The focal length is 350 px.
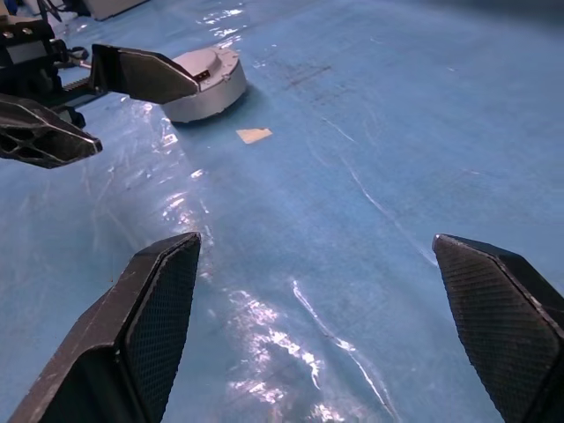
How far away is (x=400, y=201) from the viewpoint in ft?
0.711

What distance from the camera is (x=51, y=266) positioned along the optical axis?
249mm

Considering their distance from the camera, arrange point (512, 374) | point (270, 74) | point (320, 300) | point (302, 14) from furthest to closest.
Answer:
point (302, 14), point (270, 74), point (320, 300), point (512, 374)

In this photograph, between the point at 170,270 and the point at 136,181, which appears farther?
the point at 136,181

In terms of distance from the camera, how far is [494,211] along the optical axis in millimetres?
196

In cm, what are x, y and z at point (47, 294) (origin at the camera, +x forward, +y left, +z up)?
(23.0, 15.6, -5.4)

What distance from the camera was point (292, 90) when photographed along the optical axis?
337 mm

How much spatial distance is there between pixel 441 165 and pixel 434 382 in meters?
0.138

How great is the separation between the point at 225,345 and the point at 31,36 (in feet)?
0.599

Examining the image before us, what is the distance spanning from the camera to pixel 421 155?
0.239 m

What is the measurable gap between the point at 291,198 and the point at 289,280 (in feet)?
0.212

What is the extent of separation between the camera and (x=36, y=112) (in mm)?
135

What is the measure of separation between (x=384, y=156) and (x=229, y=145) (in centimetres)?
12.9

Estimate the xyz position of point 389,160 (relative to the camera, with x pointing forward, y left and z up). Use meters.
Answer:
(0.243, -0.076, 0.037)

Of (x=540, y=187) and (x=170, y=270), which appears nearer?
(x=170, y=270)

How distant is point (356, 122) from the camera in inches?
11.05

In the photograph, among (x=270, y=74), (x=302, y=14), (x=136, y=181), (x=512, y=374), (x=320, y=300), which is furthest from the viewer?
(x=302, y=14)

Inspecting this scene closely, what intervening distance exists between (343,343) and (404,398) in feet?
0.112

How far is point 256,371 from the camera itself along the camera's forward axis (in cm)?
16.5

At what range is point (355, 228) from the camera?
0.689 ft

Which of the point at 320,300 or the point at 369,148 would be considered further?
the point at 369,148

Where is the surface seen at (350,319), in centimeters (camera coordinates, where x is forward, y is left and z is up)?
(17.3, -3.4, -5.2)
